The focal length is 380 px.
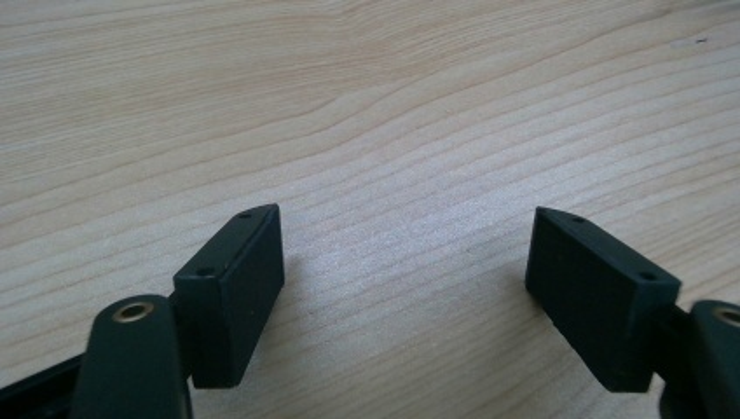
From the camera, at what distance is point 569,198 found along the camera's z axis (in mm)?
129

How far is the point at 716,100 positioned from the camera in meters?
0.152

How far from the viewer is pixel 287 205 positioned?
124 millimetres

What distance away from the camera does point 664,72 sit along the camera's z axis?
15.8 cm

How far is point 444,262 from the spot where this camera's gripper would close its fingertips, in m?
0.016

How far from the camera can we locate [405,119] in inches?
5.57

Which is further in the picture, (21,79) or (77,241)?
(21,79)

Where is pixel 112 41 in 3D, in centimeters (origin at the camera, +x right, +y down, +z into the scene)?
(-10.8, -7.1, 15.7)

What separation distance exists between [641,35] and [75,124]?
235 mm

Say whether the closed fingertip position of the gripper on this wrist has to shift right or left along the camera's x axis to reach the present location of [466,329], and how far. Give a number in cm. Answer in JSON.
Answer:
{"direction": "right", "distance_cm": 1.8}

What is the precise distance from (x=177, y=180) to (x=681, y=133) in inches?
7.29

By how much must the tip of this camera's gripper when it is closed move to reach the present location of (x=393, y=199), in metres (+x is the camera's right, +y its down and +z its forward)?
(-0.002, -0.011, 0.013)

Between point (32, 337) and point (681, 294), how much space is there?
7.41 inches

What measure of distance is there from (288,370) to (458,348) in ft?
0.154

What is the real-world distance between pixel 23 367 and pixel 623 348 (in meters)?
0.142

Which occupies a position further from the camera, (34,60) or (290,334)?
(34,60)

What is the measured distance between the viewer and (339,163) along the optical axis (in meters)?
0.132

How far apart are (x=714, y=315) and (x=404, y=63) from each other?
0.129 metres

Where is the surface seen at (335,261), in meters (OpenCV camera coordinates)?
(-0.010, 0.016, 0.116)

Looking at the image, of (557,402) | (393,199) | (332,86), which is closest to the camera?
(557,402)

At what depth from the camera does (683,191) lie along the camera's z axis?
0.132m

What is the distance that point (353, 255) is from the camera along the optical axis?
0.117m

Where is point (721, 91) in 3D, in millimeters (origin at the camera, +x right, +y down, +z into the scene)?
(143, -48, 154)

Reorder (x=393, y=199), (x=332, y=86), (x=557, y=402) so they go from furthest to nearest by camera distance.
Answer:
(x=332, y=86) > (x=393, y=199) > (x=557, y=402)

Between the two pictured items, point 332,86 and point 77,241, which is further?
point 332,86

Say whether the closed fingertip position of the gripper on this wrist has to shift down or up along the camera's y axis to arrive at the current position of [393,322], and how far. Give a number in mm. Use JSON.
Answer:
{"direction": "down", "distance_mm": 25}

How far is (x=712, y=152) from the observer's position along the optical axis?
0.458ft
